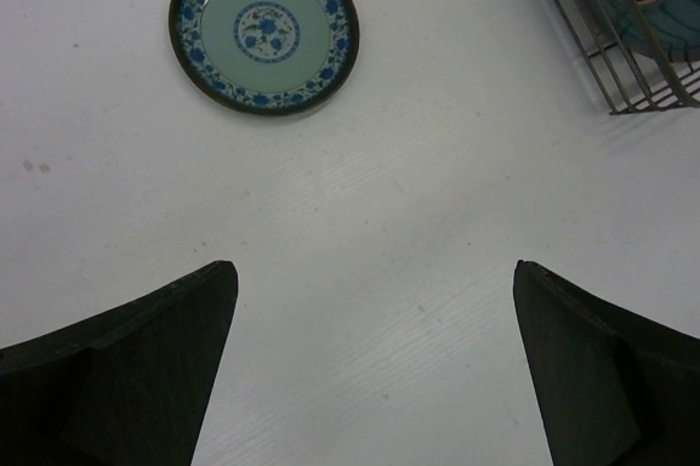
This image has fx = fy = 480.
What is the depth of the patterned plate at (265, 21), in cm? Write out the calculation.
Actual size ~ 15.0 cm
Edge pixels: (170, 27), (358, 27)
Size in the image = 358 - 170 = 188 px
Depth = focal length * actual size / size in the image = 480 * 15.0 / 188 = 38.3 cm
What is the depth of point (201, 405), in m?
0.12
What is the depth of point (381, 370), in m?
0.40
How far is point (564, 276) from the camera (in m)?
0.44
